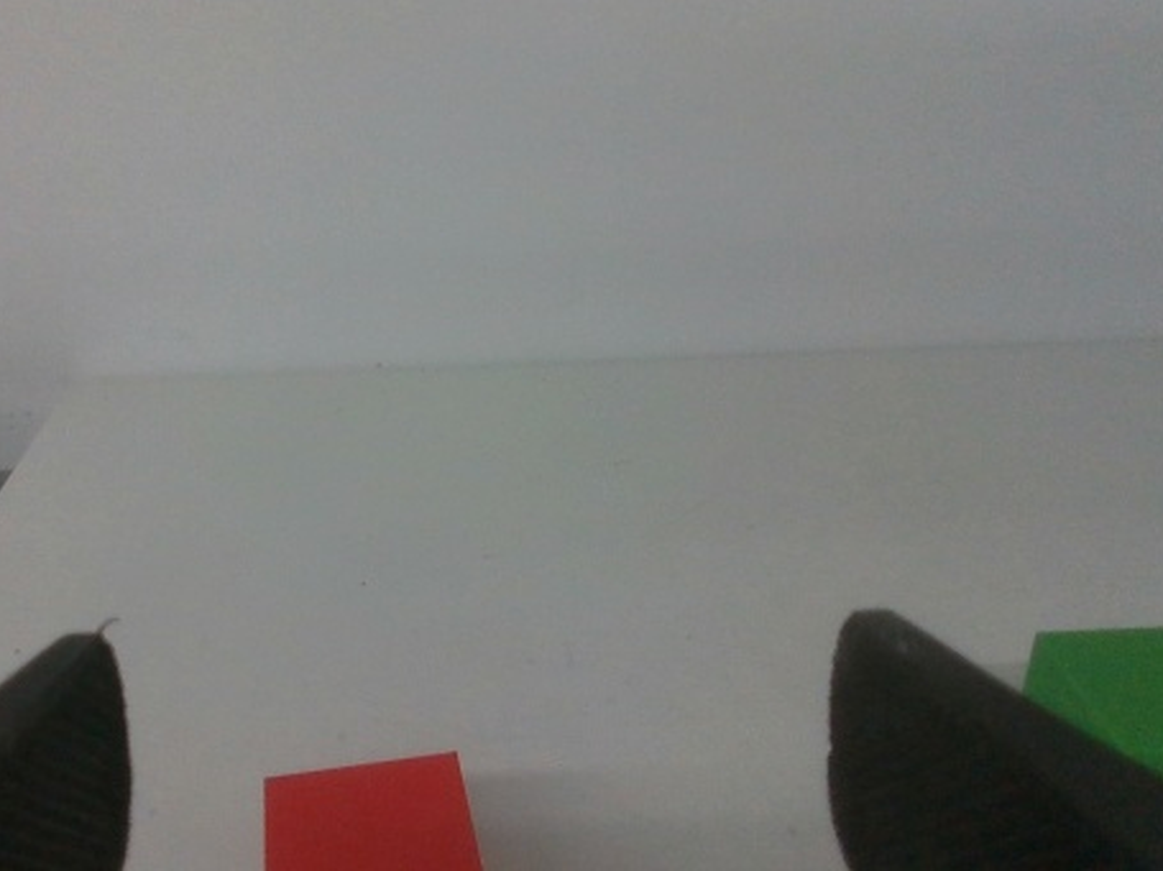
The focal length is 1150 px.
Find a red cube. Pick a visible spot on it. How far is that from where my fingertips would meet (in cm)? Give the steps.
Where the fingertips would meet: at (488, 694), depth ≈ 11.9 cm
Red cube: at (366, 816), depth ≈ 27.8 cm
Ahead = object depth - fingertip depth = 27.8 - 11.9 = 15.9 cm
Right of the fingertips ≈ -2.4 cm
Down from the fingertips ≈ 6.7 cm
Total distance = sqrt(ahead^2 + right^2 + down^2) = sqrt(15.9^2 + (-2.4)^2 + 6.7^2) = 17.4 cm
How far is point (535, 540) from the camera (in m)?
0.479
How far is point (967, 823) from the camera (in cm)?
9.1
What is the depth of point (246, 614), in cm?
44.0
